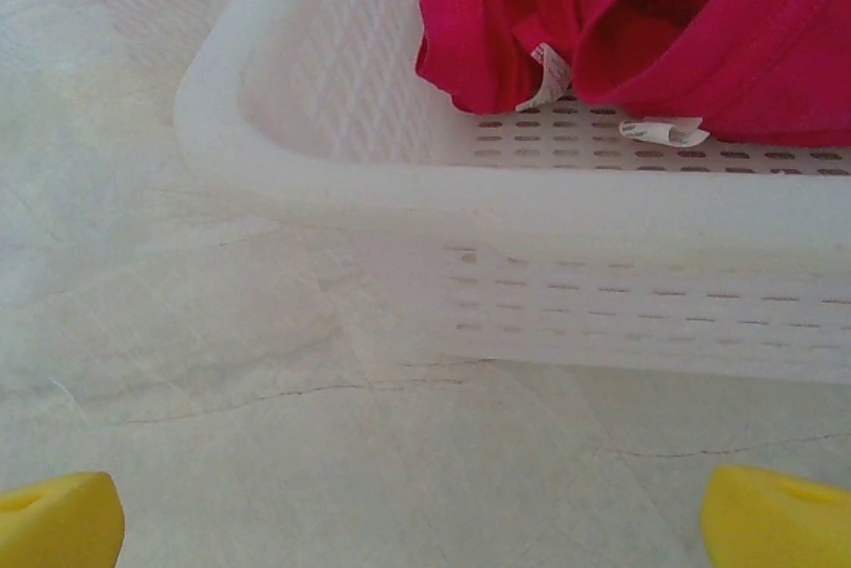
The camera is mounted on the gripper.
To aim the arm at the basket at (534, 235), jog it 2 centimetres to the right and 4 centimetres up.
In end-effector coordinates, the vertical delta from the gripper's pointing axis to the red cloth at (739, 25) is 6 centimetres up.
Relative to the end effector, the printed white tag at (666, 131) falls on the right.
Aligning the TCP with the red cloth at (739, 25) requires a shift to the right.
Relative to where the jaws point in the wrist view, the printed white tag at (666, 131) is 3 centimetres up.
